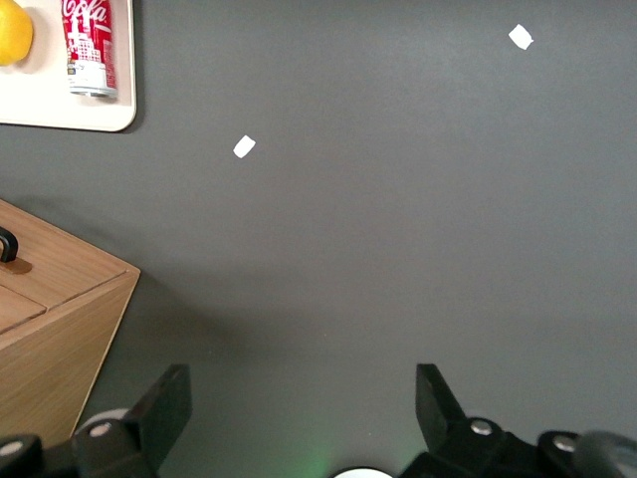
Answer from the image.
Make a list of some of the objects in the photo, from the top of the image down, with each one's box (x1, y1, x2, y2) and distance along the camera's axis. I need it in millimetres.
1. white tray: [0, 0, 136, 131], 513 mm
2. red soda can: [62, 0, 117, 98], 462 mm
3. wooden cabinet: [0, 201, 139, 446], 417 mm

